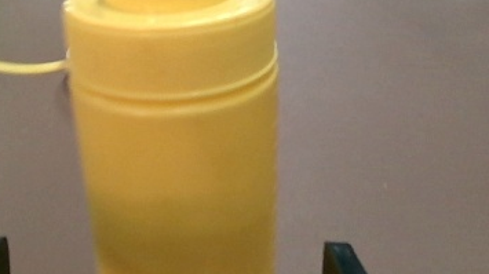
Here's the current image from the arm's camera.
**To aim at the yellow squeeze bottle at [170, 36], must I shift up or down in what my camera sees?**
up

**Depth reading at the yellow squeeze bottle at [170, 36]? Use inches. Number only.**
5.0

